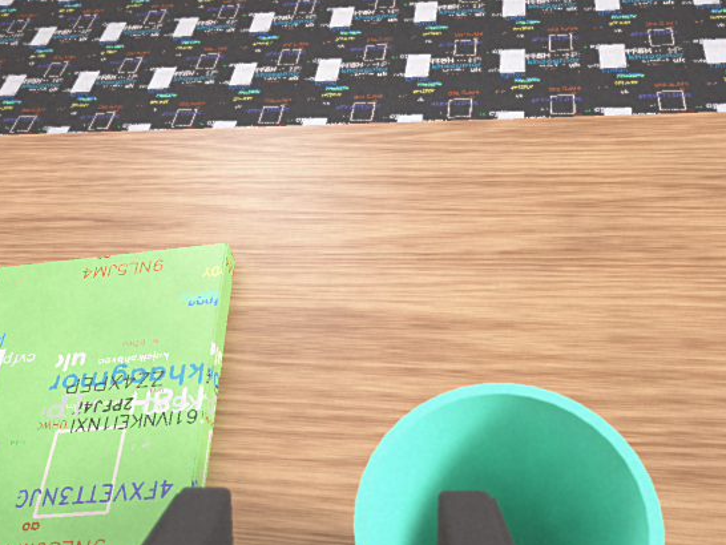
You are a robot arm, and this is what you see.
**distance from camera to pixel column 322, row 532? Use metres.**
0.289 m

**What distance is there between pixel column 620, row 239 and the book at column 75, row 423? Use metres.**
0.262 m

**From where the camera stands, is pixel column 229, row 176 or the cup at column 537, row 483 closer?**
The cup at column 537, row 483

